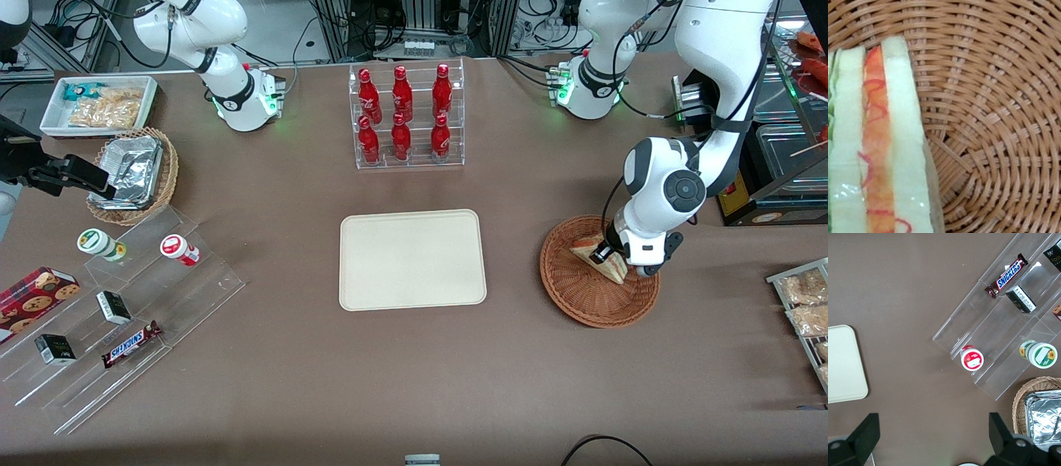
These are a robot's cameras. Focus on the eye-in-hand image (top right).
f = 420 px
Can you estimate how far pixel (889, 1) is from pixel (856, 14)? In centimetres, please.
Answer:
Around 1.7 cm.
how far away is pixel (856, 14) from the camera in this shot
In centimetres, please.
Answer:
Around 19.9 cm.
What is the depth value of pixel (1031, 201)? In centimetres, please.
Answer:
Around 21.5 cm.
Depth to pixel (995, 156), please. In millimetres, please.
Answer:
Around 215 mm.
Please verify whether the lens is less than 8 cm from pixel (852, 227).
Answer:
No.
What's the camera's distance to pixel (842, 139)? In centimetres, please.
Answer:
Around 15.3 cm.
